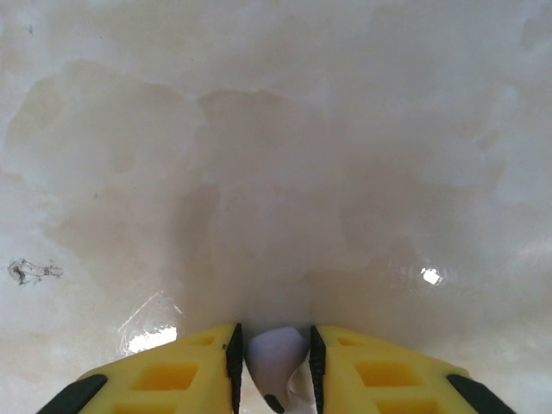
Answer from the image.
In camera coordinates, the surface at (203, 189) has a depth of 8.2 cm.
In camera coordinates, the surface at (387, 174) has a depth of 8.0 cm.
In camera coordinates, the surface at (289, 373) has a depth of 9.1 cm.
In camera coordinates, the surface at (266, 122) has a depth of 7.8 cm.
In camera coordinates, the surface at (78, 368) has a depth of 9.6 cm.
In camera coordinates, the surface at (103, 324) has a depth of 9.2 cm.
